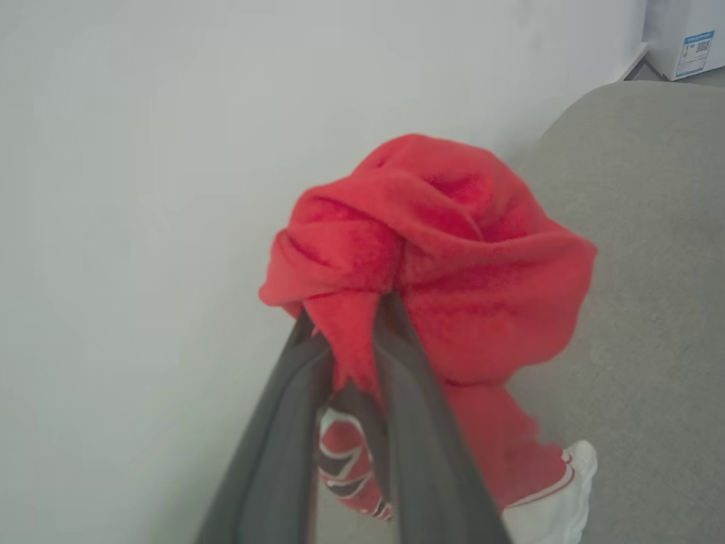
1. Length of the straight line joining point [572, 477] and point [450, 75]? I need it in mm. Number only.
512
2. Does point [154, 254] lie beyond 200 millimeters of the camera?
yes
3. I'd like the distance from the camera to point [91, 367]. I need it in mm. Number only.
457
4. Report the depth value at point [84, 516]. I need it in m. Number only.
0.564
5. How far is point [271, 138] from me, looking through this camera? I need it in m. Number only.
0.433
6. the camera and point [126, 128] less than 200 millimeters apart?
no
